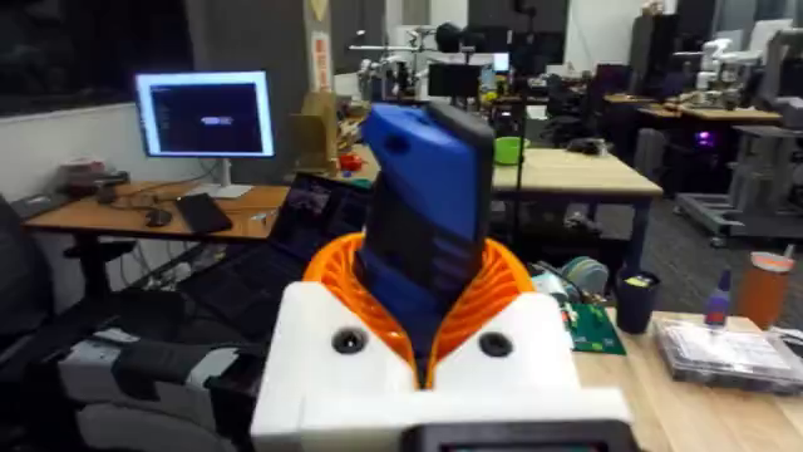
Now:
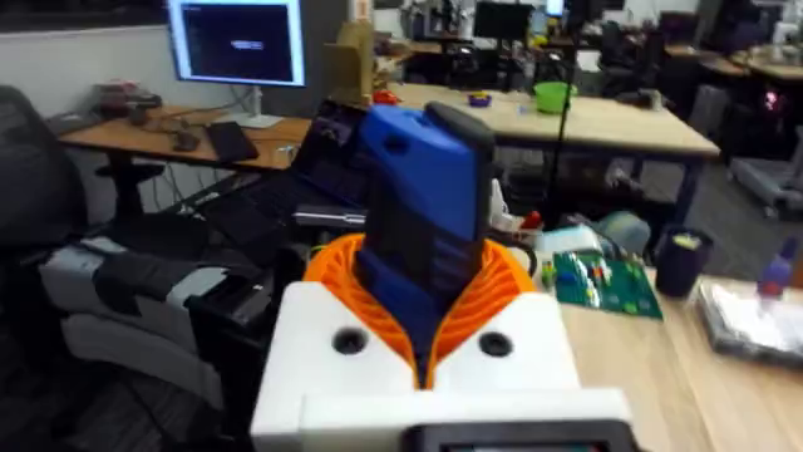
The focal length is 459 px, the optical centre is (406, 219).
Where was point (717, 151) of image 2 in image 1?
[660, 190]
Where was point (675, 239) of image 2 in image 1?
[629, 281]
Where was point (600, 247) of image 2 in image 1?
[564, 292]
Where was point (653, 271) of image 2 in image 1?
[613, 311]
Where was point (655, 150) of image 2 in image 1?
[605, 192]
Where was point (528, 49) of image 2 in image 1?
[481, 104]
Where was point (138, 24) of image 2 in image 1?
[105, 104]
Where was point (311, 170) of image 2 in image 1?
[290, 239]
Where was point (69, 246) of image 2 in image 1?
[85, 340]
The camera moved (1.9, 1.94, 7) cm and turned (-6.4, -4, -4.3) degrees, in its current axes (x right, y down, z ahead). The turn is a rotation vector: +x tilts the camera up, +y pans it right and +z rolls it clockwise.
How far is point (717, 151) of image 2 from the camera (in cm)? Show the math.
In image 1: (660, 190)
Lens distortion: small
Without the rotation = (660, 190) rotated by (6.4, 4, 4.3) degrees = (710, 157)
Disparity in x = 710 - 717 = -7 px, too small to triangulate
Estimated depth ≈ 188.0 cm
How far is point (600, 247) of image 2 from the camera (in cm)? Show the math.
In image 1: (564, 292)
Lens distortion: small
Without the rotation = (564, 292) rotated by (6.4, 4, 4.3) degrees = (594, 254)
Disparity in y = 254 - 247 = 7 px, too small to triangulate
Estimated depth ≈ 91.6 cm
